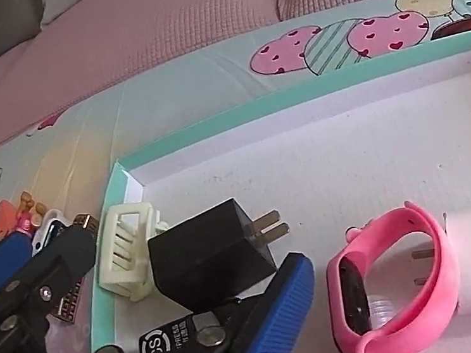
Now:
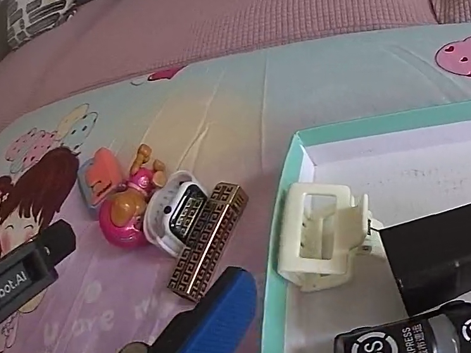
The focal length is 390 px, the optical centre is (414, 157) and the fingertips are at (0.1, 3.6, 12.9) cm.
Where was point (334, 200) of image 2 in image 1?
[139, 217]
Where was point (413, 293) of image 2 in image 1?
[177, 294]
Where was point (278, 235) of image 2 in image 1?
[99, 253]
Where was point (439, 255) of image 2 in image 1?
[186, 259]
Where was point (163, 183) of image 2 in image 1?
[40, 223]
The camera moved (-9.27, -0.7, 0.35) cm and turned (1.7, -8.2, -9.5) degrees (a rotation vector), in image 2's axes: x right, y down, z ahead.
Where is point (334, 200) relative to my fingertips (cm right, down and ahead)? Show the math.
Match in image 1: (139, 217)
Lens distortion: too large to triangulate
Depth by eye ≈ 19.6 cm
Right of the camera = (x - centre x) * depth / focal length = (334 - 414) * 19.6 / 390 = -4.0 cm
Down from the camera = (y - centre y) * depth / focal length = (200 - 157) * 19.6 / 390 = 2.2 cm
From the fingertips = (right, down, depth) - fingertips = (-4.0, 2.2, 19.6) - (0.1, 3.6, 12.9) = (-4.1, -1.4, 6.7) cm
Between the fingers? no
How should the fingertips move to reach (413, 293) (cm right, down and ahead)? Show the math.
Match in image 1: (177, 294)
Lens distortion: too large to triangulate
Depth by eye ≈ 15.2 cm
Right of the camera ≈ 0.0 cm
Down from the camera ≈ 5.5 cm
From the fingertips = (right, down, depth) - fingertips = (0.0, 5.5, 15.2) - (0.1, 3.6, 12.9) = (-0.1, 1.9, 2.3) cm
Between the fingers? no
